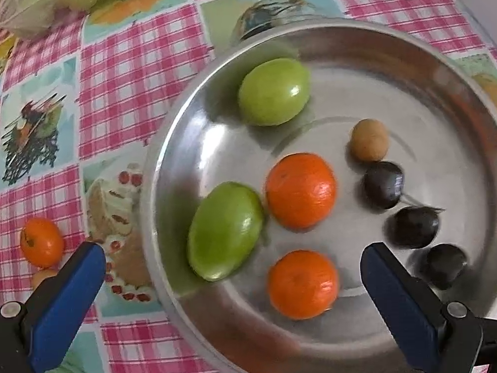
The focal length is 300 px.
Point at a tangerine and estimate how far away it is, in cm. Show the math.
Location: (302, 185)
Opposite edges: (272, 214), (329, 166)
Apparent size = sqrt((329 - 272)**2 + (214 - 166)**2) = 75 px
Physical size ~ 3.9 cm
Distance from the camera = focal length * physical size / apparent size = 300 * 3.9 / 75 = 15.6 cm
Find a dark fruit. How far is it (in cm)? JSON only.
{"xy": [443, 263], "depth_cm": 13.4}
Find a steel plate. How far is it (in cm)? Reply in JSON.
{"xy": [451, 145], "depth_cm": 16.9}
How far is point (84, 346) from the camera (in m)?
0.173
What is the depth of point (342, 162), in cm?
18.6
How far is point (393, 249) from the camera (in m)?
0.162
